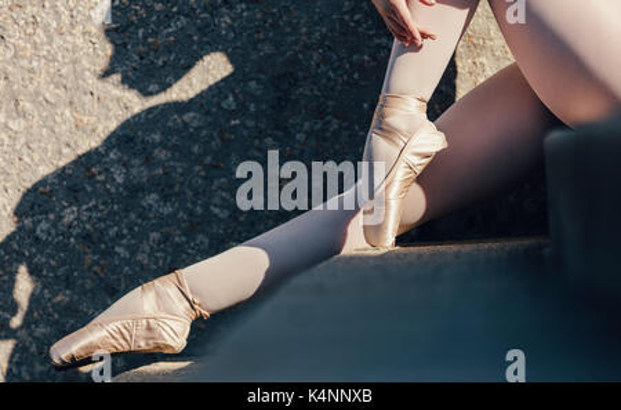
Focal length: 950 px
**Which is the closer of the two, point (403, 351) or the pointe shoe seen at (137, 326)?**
point (403, 351)

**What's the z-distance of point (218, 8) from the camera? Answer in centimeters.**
169.8 cm

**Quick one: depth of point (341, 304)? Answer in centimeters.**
119.3 cm

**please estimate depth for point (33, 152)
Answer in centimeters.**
168.2 cm

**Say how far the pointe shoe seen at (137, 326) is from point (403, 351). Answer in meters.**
0.497 m

